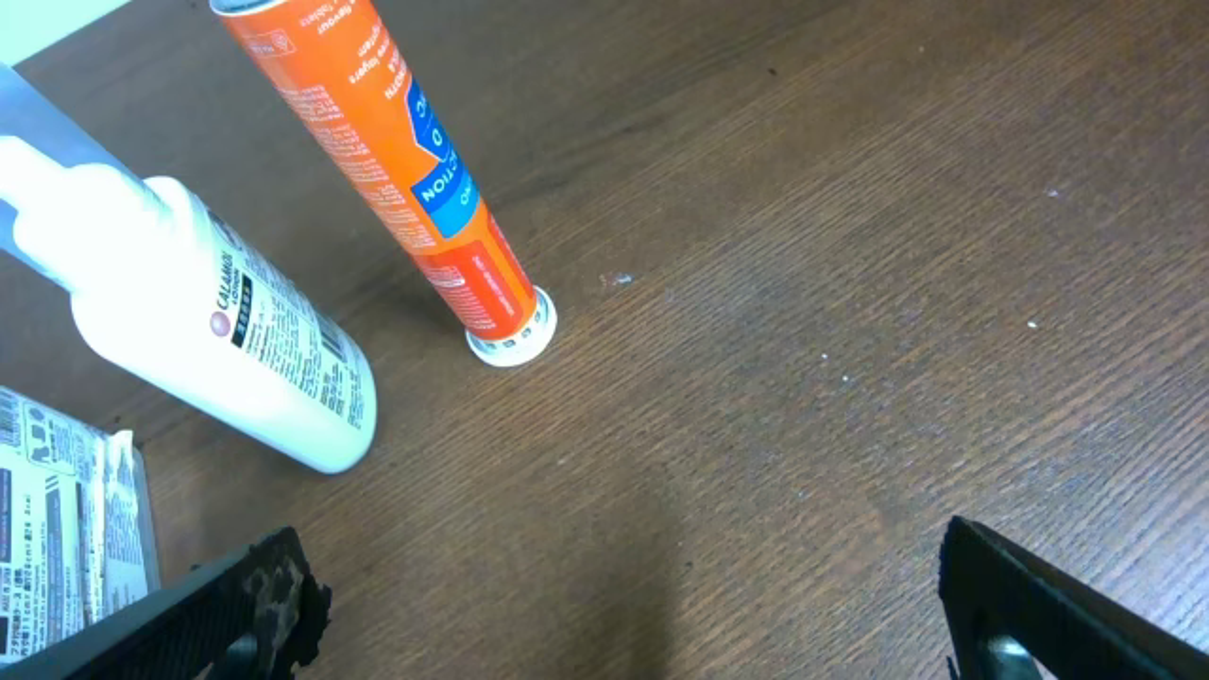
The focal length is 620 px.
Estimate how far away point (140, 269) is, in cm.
14.2
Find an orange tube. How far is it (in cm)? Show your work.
Pixel: (395, 161)
Endpoints: (358, 190), (442, 126)
Size in pixels = √((442 - 358)² + (190 - 126)²) = 106 px
Actual size ≈ 2.7 cm
Depth = focal length × actual size / size in pixels = 620 × 2.7 / 106 = 15.8 cm
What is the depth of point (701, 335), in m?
0.215
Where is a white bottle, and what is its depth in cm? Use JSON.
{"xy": [208, 310], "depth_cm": 15.3}
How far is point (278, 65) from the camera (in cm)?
12.3
